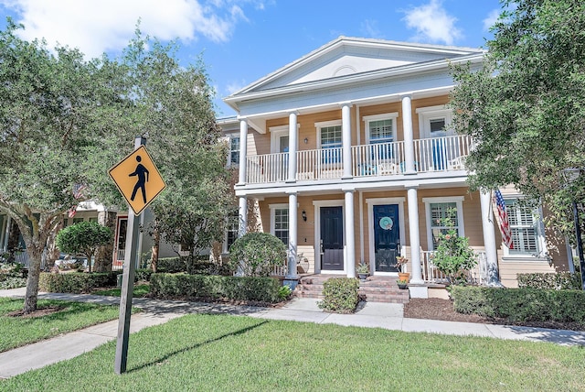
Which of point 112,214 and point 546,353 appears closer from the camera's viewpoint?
point 546,353

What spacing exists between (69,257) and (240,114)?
462 inches

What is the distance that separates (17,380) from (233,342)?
2918 millimetres

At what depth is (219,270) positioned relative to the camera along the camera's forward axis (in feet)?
42.9

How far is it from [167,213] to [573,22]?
11536mm

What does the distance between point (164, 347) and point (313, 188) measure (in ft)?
23.1

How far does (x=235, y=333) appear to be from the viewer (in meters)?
6.07

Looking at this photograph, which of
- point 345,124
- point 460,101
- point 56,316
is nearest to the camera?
point 460,101

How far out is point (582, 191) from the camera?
539cm

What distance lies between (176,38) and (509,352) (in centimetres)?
1155

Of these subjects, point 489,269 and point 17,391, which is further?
point 489,269

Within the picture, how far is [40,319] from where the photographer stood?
7277mm

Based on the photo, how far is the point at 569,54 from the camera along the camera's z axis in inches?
174

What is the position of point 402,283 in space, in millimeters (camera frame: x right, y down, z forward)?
(3341, 2648, 9508)

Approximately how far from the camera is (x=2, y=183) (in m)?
6.52

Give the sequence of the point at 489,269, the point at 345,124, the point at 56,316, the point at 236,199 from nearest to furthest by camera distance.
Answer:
the point at 56,316 < the point at 489,269 < the point at 345,124 < the point at 236,199

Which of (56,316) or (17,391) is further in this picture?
(56,316)

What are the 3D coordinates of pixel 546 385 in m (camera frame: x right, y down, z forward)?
(3.13, 2.33, 3.87)

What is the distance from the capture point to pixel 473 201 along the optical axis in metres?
10.7

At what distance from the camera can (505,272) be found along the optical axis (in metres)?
10.0

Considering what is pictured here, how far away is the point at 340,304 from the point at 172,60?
896cm

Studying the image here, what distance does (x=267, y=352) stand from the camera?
16.4 feet

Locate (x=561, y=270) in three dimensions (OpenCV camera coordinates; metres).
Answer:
(8.13, 2.25, 9.47)
